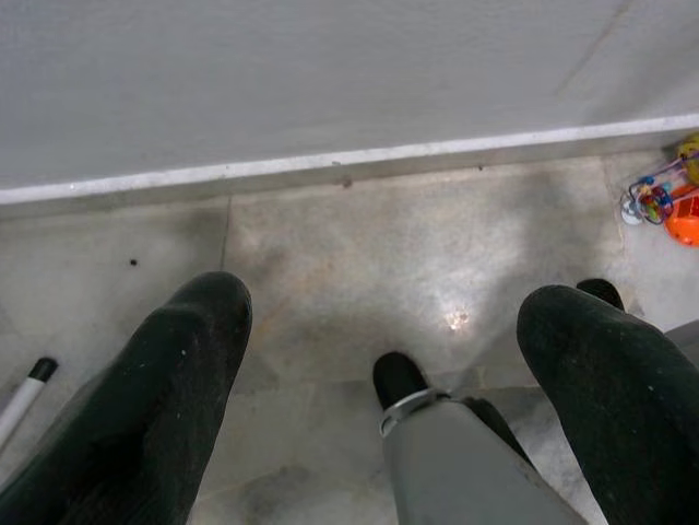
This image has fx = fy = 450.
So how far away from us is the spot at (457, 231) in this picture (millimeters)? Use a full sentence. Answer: In this image, the depth of the spot at (457, 231) is roughly 665 mm.
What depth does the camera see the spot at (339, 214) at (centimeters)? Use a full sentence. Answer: In this image, the depth of the spot at (339, 214) is roughly 67.3 cm.
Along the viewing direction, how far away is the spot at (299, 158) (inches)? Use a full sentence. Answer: The spot at (299, 158) appears at a camera distance of 22.8 in.
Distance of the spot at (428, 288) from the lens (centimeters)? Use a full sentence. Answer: In camera coordinates, the spot at (428, 288) has a depth of 66.2 cm.
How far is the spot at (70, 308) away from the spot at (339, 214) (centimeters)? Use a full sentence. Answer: From the spot at (70, 308) to the spot at (339, 214) it is 43.6 cm.
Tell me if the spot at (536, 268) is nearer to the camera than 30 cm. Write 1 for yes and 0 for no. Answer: 0
